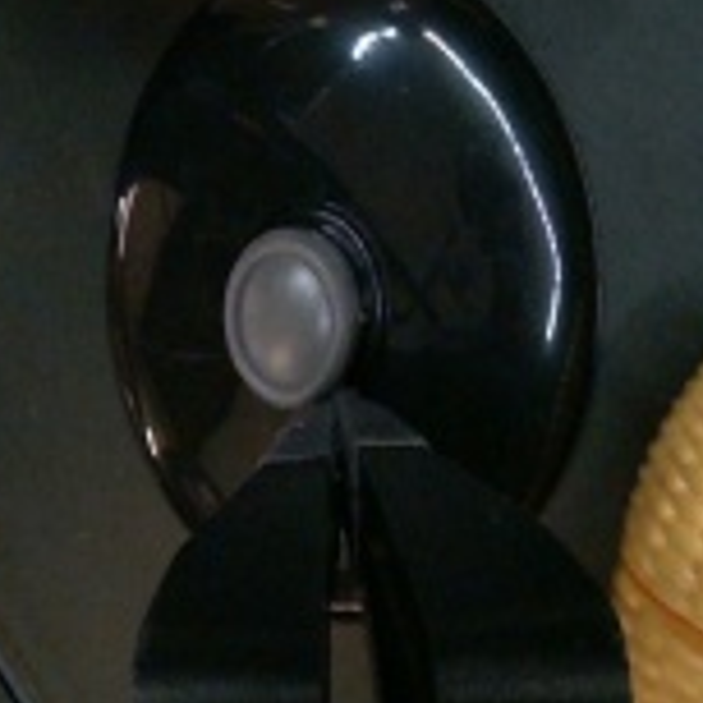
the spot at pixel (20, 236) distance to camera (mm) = 209
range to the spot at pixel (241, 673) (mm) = 71
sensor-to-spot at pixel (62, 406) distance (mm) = 211
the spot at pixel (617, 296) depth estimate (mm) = 152
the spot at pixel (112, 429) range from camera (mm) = 205
